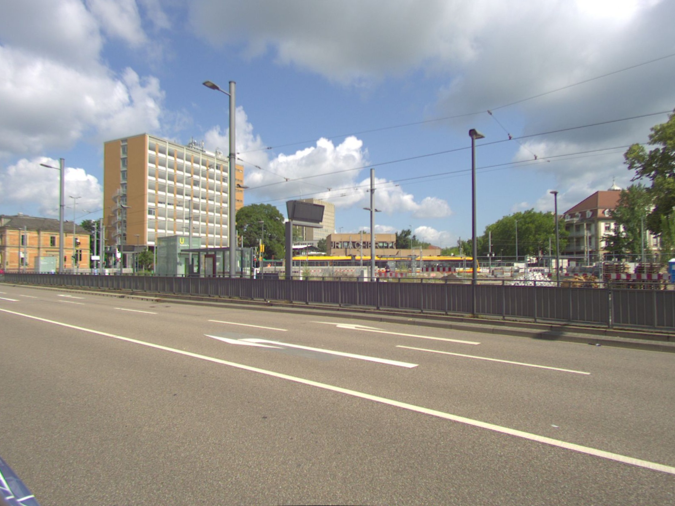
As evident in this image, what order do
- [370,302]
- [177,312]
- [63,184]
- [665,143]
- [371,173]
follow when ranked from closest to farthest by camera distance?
[370,302]
[177,312]
[371,173]
[63,184]
[665,143]

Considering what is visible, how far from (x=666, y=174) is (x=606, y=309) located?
53.5 m

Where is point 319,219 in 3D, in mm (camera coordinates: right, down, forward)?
(-679, -1219, 15969)

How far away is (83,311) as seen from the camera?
13313 millimetres

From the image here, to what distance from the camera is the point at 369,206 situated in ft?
82.8

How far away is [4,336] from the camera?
8216 mm

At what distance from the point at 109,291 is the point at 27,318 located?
1349cm

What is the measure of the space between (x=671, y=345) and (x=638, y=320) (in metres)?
0.86

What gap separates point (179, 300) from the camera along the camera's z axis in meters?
18.3

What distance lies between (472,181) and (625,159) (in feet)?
176

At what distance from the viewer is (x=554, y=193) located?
19052 mm

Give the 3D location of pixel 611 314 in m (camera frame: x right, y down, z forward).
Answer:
(5.63, 1.23, 8.82)

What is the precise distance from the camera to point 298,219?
49.9ft

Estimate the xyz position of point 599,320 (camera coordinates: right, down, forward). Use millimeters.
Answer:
(5416, 1347, 8871)

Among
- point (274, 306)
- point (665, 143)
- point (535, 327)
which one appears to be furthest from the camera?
point (665, 143)

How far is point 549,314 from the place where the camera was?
31.0 feet

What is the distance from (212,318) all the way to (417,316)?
18.8 feet

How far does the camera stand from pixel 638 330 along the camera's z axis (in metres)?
8.40

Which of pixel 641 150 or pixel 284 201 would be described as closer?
pixel 284 201

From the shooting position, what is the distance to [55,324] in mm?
9751

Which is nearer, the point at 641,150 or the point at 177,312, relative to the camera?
the point at 177,312

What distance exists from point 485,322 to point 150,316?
362 inches

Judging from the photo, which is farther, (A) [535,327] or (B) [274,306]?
(B) [274,306]
